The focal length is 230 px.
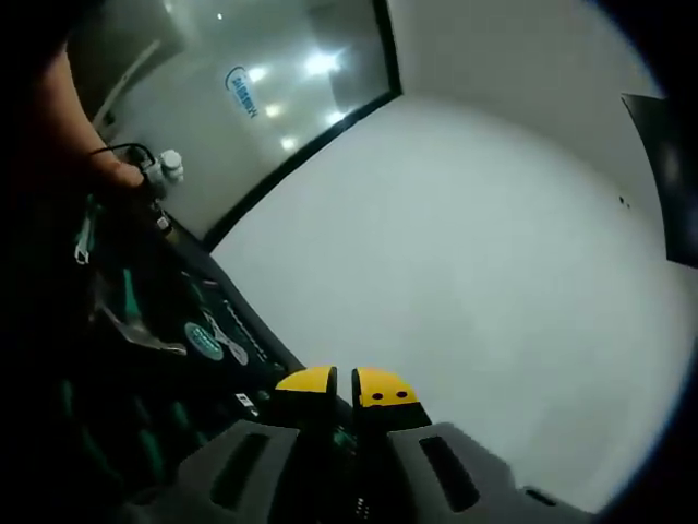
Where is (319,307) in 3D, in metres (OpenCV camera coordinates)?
(-0.083, 0.139, 0.691)

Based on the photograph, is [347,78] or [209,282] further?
[347,78]

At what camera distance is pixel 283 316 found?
0.702 metres

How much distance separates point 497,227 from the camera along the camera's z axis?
67.0cm

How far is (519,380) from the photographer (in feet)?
1.447

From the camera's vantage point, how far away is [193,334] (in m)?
0.195

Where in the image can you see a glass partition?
[251, 98]

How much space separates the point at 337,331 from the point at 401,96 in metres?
1.504

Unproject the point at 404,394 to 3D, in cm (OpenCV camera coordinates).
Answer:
(2.4, 5.5, 8.2)

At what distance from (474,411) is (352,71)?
5.069ft

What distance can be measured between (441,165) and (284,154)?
0.719 m

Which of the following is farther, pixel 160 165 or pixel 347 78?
pixel 347 78

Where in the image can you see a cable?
[135, 145]

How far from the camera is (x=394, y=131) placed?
1037mm

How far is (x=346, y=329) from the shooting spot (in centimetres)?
64.2

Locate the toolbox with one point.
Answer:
(164,360)

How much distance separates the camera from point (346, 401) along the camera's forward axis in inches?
20.99

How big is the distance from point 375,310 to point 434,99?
139.4 cm

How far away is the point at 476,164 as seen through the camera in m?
0.823

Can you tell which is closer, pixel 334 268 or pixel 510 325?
pixel 510 325
